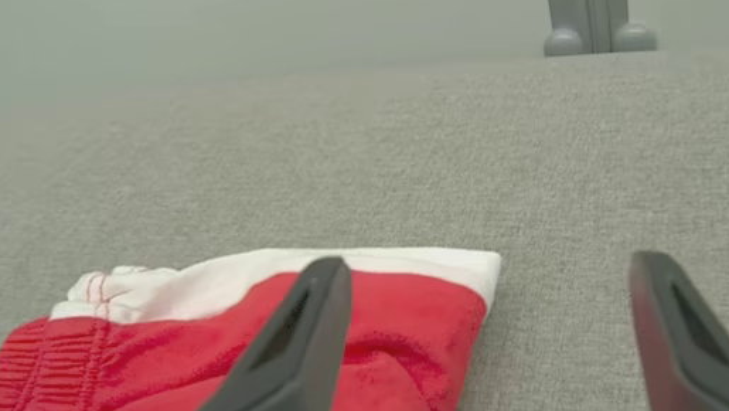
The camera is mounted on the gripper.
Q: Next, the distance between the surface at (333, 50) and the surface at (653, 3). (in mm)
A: Close to 341 millimeters.
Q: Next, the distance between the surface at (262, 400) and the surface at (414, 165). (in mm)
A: Close to 248 millimeters.
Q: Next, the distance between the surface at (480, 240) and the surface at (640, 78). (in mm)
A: Close to 138 millimeters.
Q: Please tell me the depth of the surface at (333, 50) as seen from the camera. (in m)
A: Somewhere near 0.783 meters.
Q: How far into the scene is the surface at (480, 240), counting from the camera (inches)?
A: I'd say 10.6 inches.
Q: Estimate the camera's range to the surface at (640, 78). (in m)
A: About 0.337 meters.
